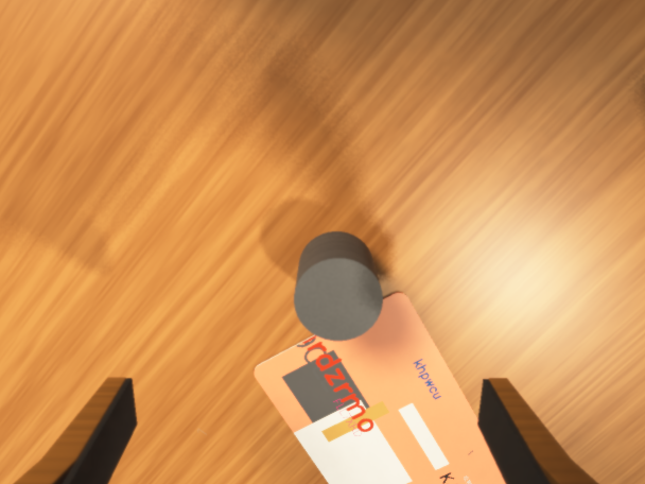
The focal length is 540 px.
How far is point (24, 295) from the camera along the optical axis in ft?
0.530

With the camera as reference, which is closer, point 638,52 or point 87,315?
point 638,52

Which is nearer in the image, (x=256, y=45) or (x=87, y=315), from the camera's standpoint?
(x=256, y=45)

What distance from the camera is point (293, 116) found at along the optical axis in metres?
0.147

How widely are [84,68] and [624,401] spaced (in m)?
0.189

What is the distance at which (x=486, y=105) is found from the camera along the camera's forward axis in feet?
0.479

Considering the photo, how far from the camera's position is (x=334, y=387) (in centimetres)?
16.9

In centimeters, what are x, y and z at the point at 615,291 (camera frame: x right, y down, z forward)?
(8.7, 1.5, 16.0)

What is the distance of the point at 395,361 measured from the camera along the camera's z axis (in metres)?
0.166

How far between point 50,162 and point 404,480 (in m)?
0.148

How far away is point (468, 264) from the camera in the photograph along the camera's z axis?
0.519ft

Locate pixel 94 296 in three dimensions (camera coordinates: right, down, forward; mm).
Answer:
(-69, 17, 162)

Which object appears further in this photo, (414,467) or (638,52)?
(414,467)

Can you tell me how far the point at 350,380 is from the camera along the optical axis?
16.8cm

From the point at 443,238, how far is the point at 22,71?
0.408 ft

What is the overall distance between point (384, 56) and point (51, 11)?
8.7 centimetres

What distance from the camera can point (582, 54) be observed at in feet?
0.468
